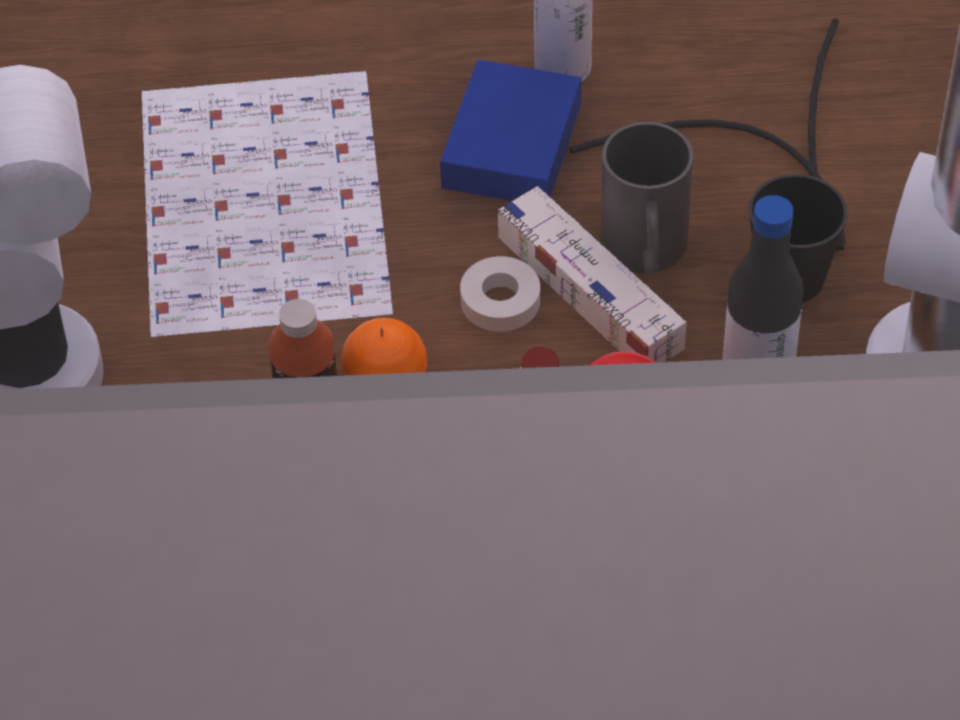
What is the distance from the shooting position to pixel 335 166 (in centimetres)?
243.0

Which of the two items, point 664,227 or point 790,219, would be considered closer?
point 790,219

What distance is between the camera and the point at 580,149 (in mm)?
2431

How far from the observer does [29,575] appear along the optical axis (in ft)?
5.776

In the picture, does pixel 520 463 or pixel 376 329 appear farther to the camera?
pixel 376 329

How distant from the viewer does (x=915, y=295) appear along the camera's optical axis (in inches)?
85.11

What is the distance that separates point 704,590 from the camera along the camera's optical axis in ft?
5.920

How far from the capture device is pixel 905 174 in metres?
2.410

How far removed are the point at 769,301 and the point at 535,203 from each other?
11.80 inches

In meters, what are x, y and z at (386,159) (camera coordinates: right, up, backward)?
(-0.085, 0.183, -2.435)

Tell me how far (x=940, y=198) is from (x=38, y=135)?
2.270 feet

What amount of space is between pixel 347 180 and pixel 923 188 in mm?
579

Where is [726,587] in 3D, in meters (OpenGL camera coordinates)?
(0.166, -0.154, -1.803)

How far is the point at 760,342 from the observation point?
216.1 cm

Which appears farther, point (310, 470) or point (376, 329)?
point (376, 329)

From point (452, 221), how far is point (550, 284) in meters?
0.116

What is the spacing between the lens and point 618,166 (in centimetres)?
233.3
